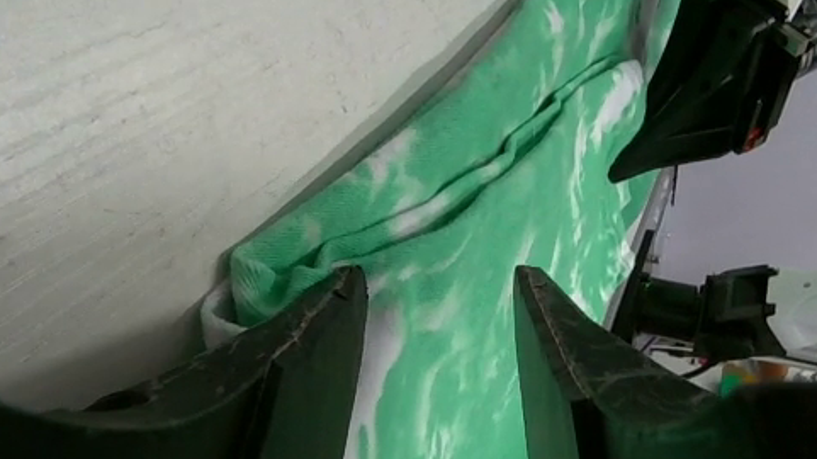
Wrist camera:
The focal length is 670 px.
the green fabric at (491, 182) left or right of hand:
right
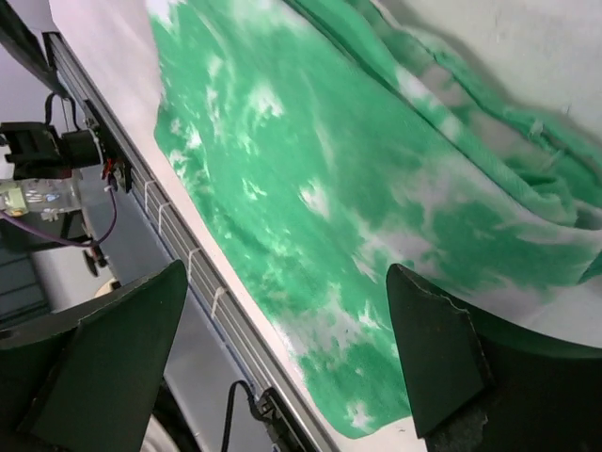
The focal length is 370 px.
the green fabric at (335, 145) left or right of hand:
right
